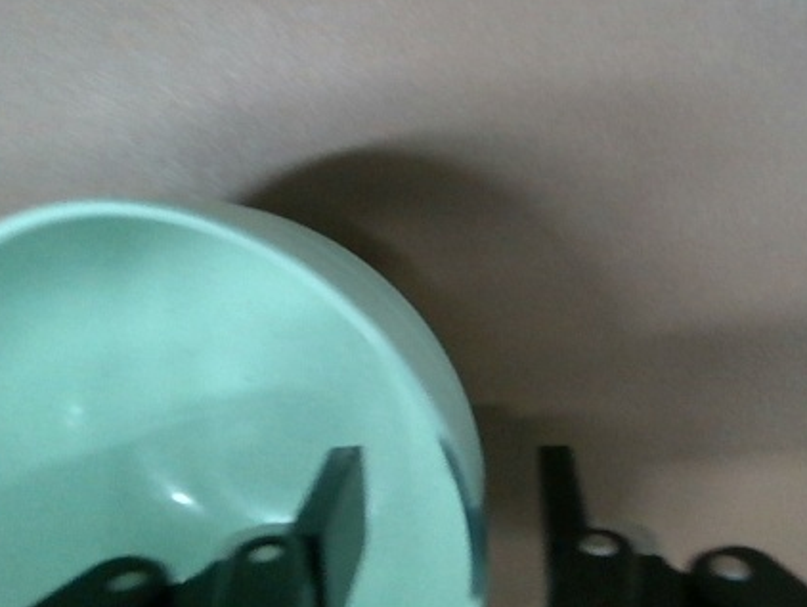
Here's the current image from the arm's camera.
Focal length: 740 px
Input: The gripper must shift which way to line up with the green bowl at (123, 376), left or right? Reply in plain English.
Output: To reach the green bowl at (123, 376), the hand has to go left.
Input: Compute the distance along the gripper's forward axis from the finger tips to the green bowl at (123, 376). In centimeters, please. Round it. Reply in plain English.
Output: In the gripper's forward direction, the gap from the tips to the green bowl at (123, 376) measures 3 cm.
